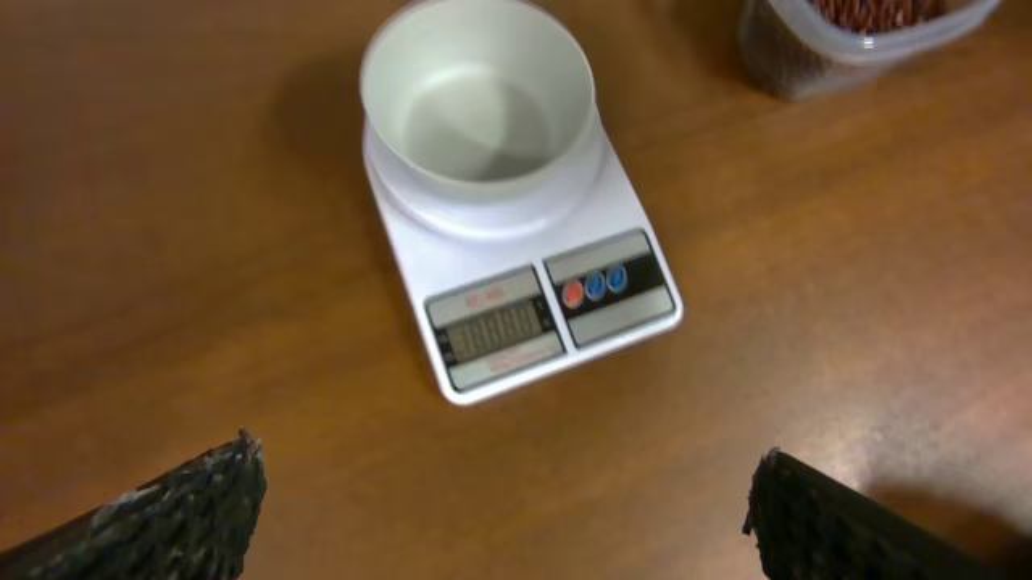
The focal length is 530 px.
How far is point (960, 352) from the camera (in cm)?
34.2
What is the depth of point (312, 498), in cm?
28.0
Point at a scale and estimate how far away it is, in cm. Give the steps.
Position in the image: (542, 289)
Endpoints: (401, 271), (631, 186)
Apparent size = sqrt((631 - 401)^2 + (271 - 186)^2) = 245 px
True size ≈ 15.1 cm
Distance from the camera = focal length * true size / apparent size = 530 * 15.1 / 245 = 32.7 cm
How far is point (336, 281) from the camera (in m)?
0.318
